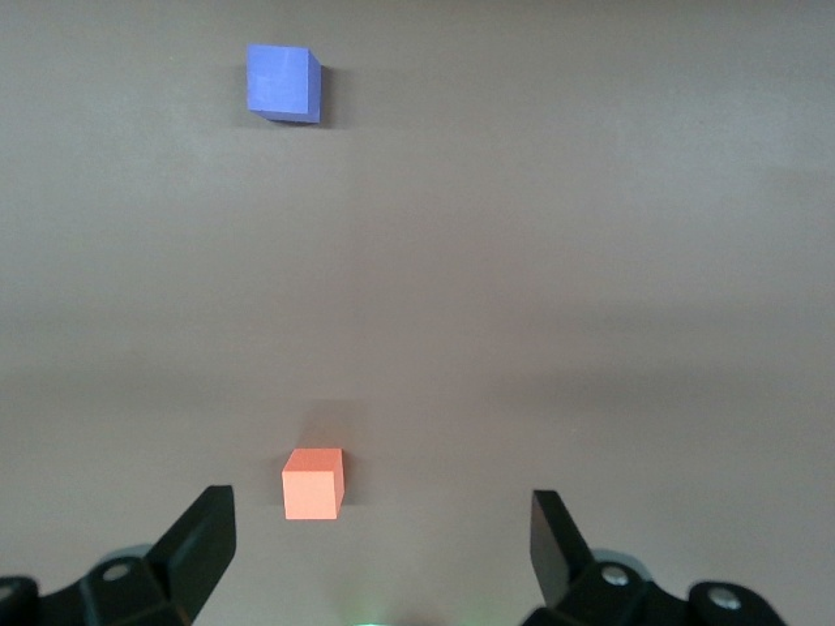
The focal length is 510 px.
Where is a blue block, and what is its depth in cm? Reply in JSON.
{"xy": [282, 74], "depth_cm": 48.9}
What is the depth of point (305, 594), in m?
0.688
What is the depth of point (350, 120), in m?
0.551
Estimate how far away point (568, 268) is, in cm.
58.7
